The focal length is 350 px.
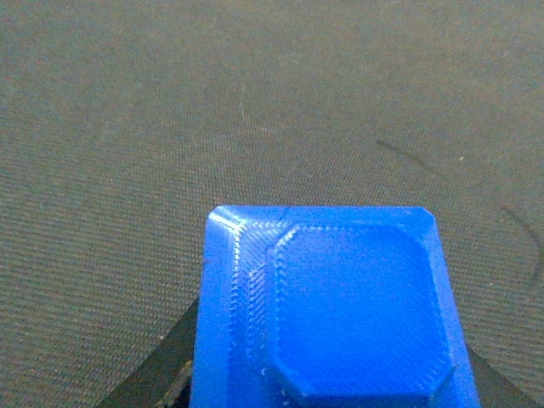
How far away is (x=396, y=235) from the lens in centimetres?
6.5

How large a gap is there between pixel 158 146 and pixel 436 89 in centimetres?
17.6

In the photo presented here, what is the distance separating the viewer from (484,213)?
17.0 cm

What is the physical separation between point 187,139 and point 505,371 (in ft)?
0.58

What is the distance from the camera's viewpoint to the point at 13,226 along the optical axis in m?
0.15

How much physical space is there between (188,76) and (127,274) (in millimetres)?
130

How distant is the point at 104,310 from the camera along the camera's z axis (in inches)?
5.31

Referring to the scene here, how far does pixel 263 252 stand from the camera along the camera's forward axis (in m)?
0.06

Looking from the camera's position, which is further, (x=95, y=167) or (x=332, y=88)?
(x=332, y=88)

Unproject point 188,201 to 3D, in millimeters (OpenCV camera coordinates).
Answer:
(-44, -5, 163)

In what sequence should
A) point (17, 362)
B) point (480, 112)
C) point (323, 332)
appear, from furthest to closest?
1. point (480, 112)
2. point (17, 362)
3. point (323, 332)

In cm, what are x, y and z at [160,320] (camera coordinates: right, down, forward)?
(-4.7, 4.2, 13.4)

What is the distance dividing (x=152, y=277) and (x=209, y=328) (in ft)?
0.31

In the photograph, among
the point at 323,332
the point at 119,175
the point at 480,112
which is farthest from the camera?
the point at 480,112

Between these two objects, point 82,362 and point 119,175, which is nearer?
point 82,362

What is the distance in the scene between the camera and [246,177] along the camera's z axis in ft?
0.57

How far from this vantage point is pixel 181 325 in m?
0.08

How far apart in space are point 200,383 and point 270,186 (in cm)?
12.3

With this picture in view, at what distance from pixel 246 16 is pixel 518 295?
24.5 cm

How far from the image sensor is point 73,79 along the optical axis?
204mm

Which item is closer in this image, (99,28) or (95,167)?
(95,167)

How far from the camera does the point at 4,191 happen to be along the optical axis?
0.16 meters

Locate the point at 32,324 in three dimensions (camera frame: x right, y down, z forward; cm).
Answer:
(-9.5, 4.3, 13.1)
